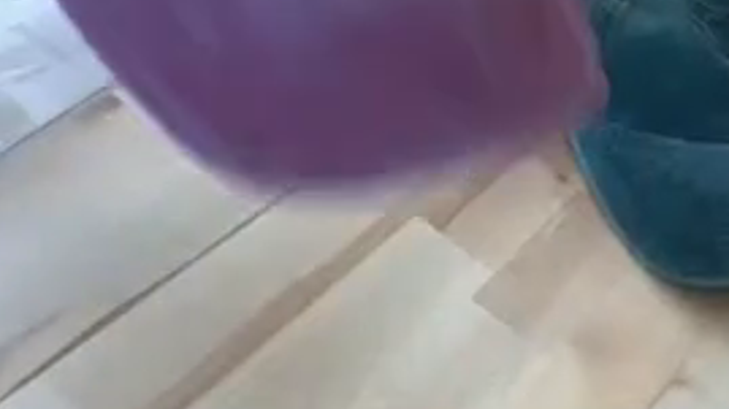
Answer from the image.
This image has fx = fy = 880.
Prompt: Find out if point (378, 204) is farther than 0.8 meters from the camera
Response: No

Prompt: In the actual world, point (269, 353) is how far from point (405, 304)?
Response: 0.058 meters

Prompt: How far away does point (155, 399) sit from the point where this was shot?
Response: 0.317 meters

